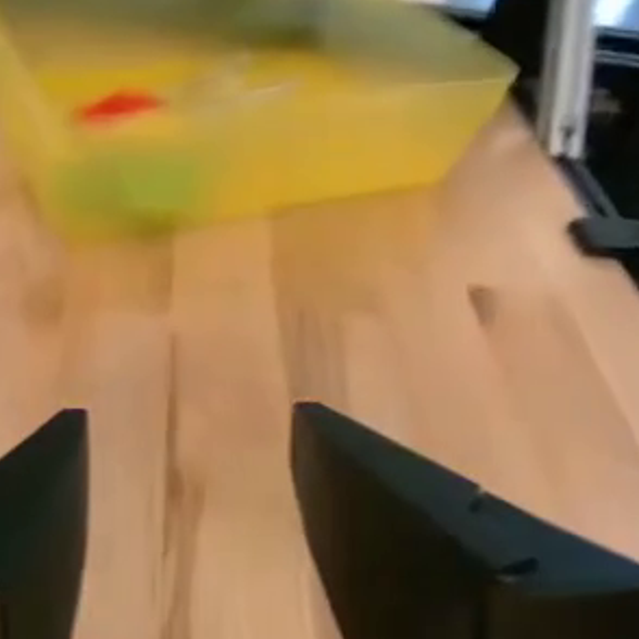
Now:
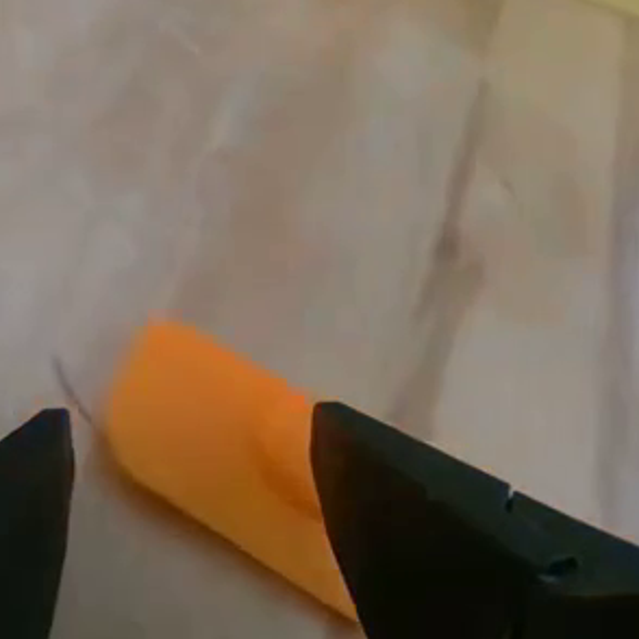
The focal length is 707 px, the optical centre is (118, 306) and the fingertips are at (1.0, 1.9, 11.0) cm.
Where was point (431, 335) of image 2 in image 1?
[177, 565]
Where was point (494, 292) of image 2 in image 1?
[214, 504]
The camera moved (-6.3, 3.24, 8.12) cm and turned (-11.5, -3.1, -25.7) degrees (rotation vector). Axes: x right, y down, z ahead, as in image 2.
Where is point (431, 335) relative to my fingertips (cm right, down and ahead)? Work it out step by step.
Same point in image 1: (177, 565)
Lens distortion: small
With the camera's turn undone = (177, 565) rotated by (11.5, 3.1, 25.7) degrees = (128, 426)
Disparity in x = 128 - 431 = -303 px
Pixels from centre = 128 - 118 = 10 px
Depth = (focal length · move right - pixels from centre · move ahead) / disparity = (707 · (-6.3) - 10 · 8.12) / (-303) = (-4454.1 - 81.2) / (-303) = -4535.3 / (-303) = 15.0 cm
Right of the camera = (x - centre x) · depth / focal length = (431 - 118) · 15.0 / 707 = 6.6 cm
Down from the camera = (y - centre y) · depth / focal length = (335 - 306) · 15.0 / 707 = 0.6 cm
Offset = (right, down, depth) - fingertips = (6.6, 0.6, 15.0) - (1.0, 1.9, 11.0) = (5.6, -1.3, 4.0) cm
Would the fingertips close on that exact spot? no
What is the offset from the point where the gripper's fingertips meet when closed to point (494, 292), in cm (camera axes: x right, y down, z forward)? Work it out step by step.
Same point in image 1: (214, 504)
Lens distortion: small
With the camera's turn undone = (214, 504) rotated by (11.5, 3.1, 25.7) degrees = (186, 392)
Disparity in x = 186 - 494 = -308 px
Pixels from centre = 186 - 118 = 68 px
Depth = (focal length · move right - pixels from centre · move ahead) / disparity = (707 · (-6.3) - 68 · 8.12) / (-308) = (-4454.1 - 552.16) / (-308) = -5006.26 / (-308) = 16.3 cm
Right of the camera = (x - centre x) · depth / focal length = (494 - 118) · 16.3 / 707 = 8.7 cm
Down from the camera = (y - centre y) · depth / focal length = (292 - 306) · 16.3 / 707 = -0.3 cm
Offset = (right, down, depth) - fingertips = (8.7, -0.3, 16.3) - (1.0, 1.9, 11.0) = (7.7, -2.2, 5.3) cm
Would the fingertips close on that exact spot? no
